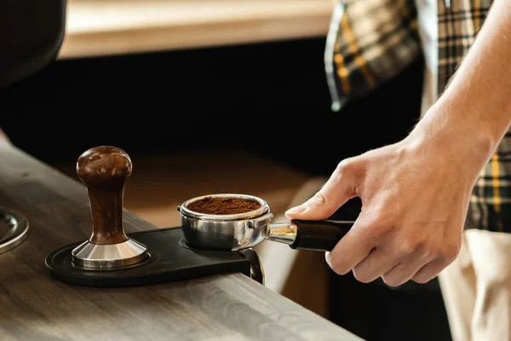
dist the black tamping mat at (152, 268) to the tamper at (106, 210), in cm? 6.0 centimeters.
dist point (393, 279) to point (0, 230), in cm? 36.0 centimeters.
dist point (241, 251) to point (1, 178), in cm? 37.5 centimeters.
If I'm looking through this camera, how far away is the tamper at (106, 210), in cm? 91.8 centimeters.
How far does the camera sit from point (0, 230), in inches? 40.7 inches.
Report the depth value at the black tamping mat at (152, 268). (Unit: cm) 90.0 centimeters.
